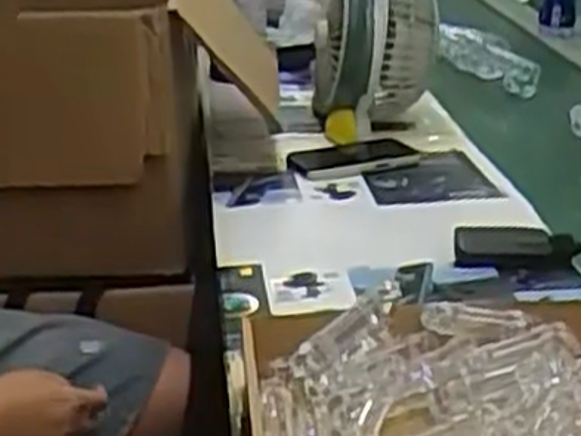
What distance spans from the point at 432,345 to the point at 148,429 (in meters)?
0.48

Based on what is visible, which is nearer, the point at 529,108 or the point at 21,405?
the point at 21,405

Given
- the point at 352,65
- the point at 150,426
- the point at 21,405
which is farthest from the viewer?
the point at 352,65

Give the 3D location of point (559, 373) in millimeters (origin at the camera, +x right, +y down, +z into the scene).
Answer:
(186, 107, 743)

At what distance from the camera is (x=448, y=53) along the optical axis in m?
1.84

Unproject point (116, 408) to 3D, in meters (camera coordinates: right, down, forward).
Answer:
(-0.180, 0.197, 1.147)

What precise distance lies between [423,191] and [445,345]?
17.77 inches

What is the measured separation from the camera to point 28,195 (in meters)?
1.24

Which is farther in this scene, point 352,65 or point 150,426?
point 352,65

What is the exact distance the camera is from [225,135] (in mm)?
1518

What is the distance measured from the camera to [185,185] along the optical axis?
122.2 centimetres

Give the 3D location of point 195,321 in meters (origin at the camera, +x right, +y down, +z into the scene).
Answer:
(-0.113, 0.124, 1.321)

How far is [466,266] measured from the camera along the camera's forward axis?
102.1 centimetres

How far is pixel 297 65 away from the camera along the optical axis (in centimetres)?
182.3

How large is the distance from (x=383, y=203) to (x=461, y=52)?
2.311ft

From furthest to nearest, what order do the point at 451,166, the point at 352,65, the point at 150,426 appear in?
the point at 352,65 → the point at 451,166 → the point at 150,426

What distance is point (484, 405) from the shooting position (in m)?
0.72

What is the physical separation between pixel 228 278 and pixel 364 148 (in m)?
0.39

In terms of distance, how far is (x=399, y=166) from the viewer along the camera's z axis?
1310mm

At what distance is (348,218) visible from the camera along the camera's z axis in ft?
3.91

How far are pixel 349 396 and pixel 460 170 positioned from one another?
58.7cm

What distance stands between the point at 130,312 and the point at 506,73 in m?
0.77

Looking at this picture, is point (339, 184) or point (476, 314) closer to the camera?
point (476, 314)
